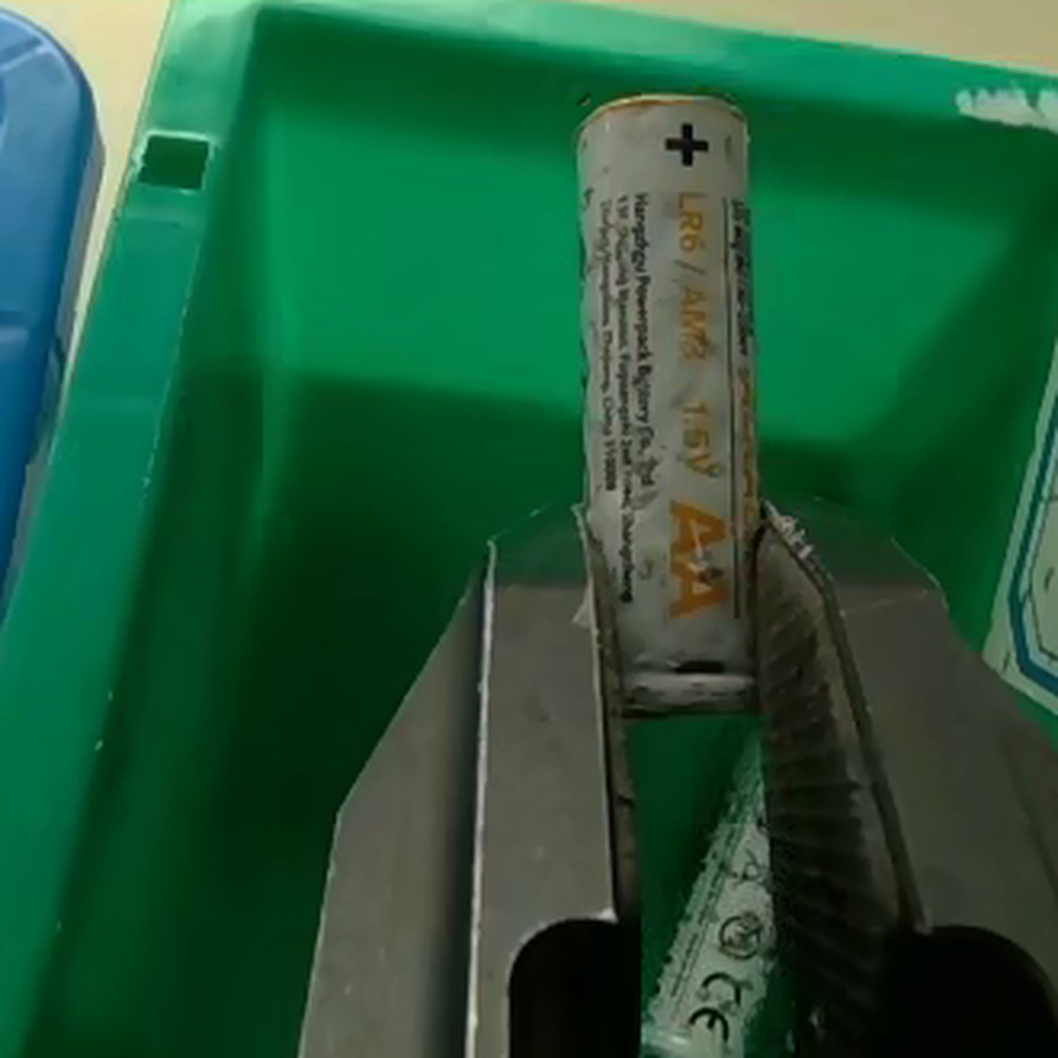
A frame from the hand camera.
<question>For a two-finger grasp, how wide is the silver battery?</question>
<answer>13 mm</answer>
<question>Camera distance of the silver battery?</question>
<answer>94 mm</answer>
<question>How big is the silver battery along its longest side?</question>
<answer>48 mm</answer>
